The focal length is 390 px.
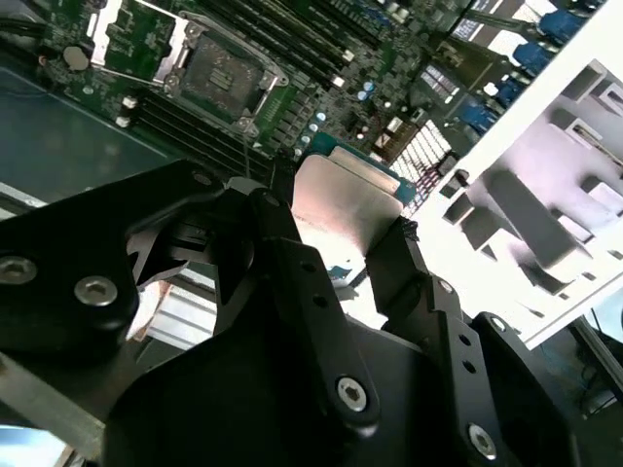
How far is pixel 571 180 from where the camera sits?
1.321 ft

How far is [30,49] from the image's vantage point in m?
0.344

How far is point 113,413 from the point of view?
0.180ft

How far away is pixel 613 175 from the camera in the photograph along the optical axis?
1.305ft

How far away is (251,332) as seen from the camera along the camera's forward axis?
0.247 feet

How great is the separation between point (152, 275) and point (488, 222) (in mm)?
387

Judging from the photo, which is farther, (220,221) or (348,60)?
(348,60)

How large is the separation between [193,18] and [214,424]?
335 millimetres

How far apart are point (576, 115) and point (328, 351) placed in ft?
1.344

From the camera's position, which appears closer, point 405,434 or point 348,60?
point 405,434

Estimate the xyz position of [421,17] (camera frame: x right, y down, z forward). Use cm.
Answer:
(9.1, -17.3, 31.0)

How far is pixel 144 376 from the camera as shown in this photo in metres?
0.061

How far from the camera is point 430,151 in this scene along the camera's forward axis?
39.8 centimetres

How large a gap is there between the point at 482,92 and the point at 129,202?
0.226 meters

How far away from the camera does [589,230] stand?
0.434 meters

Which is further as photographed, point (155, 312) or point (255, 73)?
point (155, 312)

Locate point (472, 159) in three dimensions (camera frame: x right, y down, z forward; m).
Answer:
(0.093, -0.041, 0.219)

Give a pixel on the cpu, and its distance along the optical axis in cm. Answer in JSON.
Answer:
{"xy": [346, 200], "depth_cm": 14.1}
